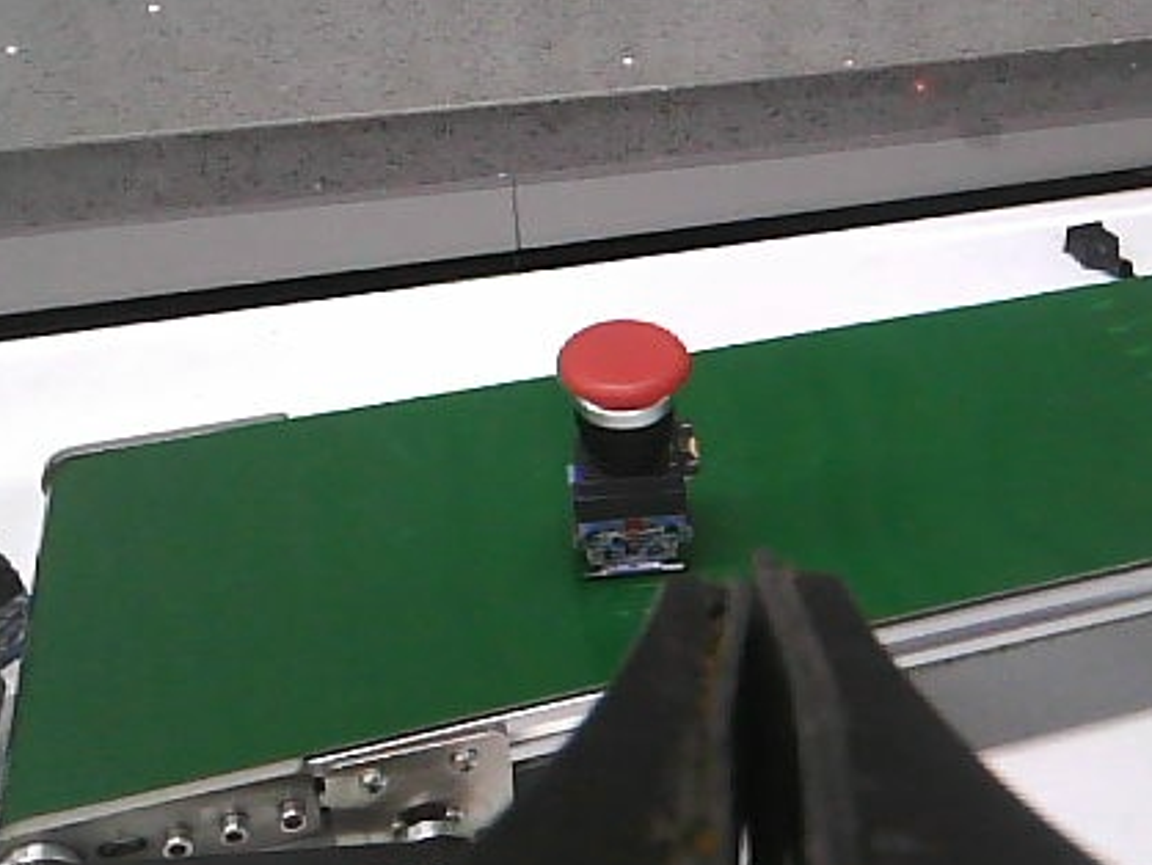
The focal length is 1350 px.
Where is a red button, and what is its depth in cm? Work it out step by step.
Position in the image: (618, 362)
Opposite edges: (558, 365), (690, 365)
Apparent span = 690 − 558 = 132 px
True span ≈ 3.7 cm
Distance from the camera = focal length × true span / apparent span = 1350 × 3.7 / 132 = 37.8 cm
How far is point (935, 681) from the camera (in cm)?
42.2
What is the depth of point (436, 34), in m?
0.689
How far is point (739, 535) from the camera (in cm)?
43.4
